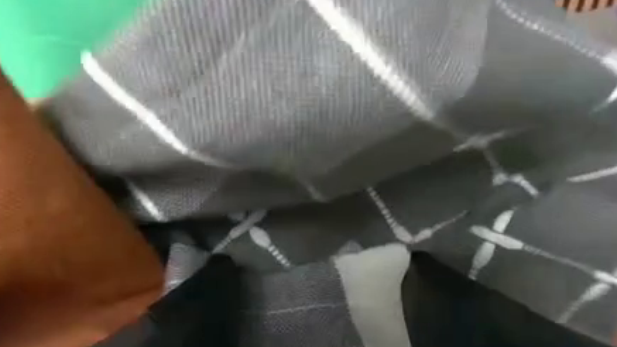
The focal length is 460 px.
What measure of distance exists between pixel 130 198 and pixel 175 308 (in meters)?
0.026

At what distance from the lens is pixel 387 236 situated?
0.344 feet

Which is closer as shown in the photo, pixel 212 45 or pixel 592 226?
pixel 212 45

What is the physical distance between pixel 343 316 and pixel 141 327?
4.8 cm

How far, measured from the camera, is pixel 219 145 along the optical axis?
0.075 m

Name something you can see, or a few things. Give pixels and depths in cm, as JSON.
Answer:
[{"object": "grey checked towel", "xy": [387, 151], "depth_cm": 8.4}]

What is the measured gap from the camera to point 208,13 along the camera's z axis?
67mm

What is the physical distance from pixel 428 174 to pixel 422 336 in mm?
33

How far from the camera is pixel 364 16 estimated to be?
0.070 metres

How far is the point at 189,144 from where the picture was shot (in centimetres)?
7.5

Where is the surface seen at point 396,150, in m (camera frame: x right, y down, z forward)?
(0.015, -0.004, 0.084)

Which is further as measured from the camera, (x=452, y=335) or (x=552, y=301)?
(x=552, y=301)

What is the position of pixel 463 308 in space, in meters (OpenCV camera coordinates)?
(0.026, 0.022, 0.077)

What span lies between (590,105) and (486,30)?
0.079 ft

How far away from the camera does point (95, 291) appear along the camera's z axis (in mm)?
83

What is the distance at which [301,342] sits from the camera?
0.314ft

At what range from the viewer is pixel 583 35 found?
0.081 m
